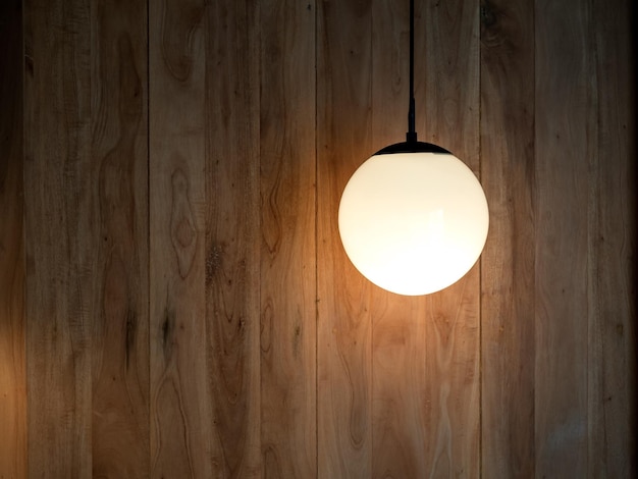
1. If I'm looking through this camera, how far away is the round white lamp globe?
5.1 feet
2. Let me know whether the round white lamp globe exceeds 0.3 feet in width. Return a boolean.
true
